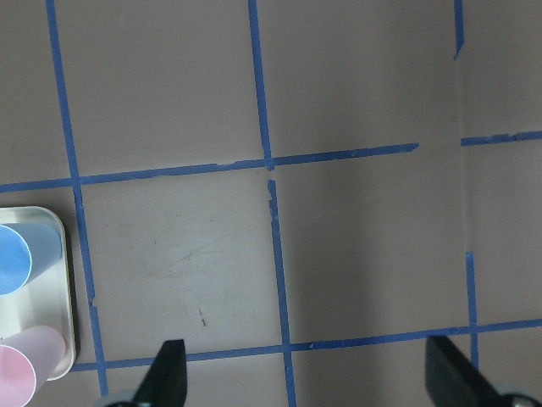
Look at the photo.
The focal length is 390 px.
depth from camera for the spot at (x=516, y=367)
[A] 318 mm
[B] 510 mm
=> [B]
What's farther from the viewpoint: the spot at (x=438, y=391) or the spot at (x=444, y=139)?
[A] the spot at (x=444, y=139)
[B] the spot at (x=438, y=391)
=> [A]
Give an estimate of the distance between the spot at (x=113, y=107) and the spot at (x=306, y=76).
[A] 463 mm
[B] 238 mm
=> [B]
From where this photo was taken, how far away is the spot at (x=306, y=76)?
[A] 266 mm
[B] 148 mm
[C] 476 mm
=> [C]
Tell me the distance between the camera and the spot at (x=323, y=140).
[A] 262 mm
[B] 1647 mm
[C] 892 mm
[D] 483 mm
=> [D]
